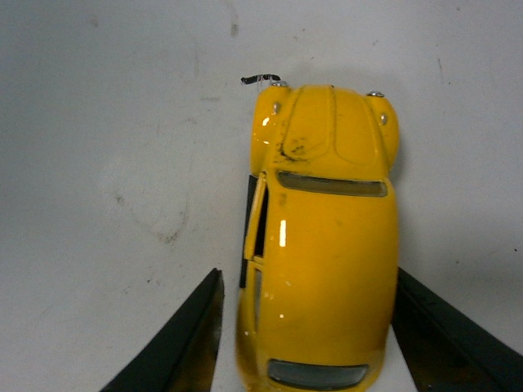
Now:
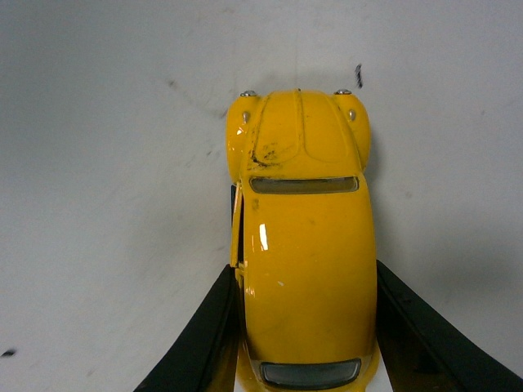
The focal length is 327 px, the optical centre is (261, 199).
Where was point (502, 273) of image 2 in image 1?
out of view
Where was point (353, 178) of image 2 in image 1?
moved
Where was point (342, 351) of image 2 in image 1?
moved
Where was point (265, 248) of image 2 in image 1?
moved
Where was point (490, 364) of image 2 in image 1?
on the gripper
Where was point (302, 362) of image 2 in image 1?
moved
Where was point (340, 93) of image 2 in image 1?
moved
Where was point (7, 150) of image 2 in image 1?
out of view
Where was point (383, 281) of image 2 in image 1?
on the gripper
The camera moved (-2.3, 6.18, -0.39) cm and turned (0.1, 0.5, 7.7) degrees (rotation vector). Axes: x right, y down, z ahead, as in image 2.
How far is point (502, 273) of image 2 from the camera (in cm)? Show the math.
In image 1: out of view, so can't triangulate
Depth by eye: about 11.9 cm
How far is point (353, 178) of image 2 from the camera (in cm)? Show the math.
In image 1: it moved, so can't triangulate
Depth by eye: about 9.0 cm
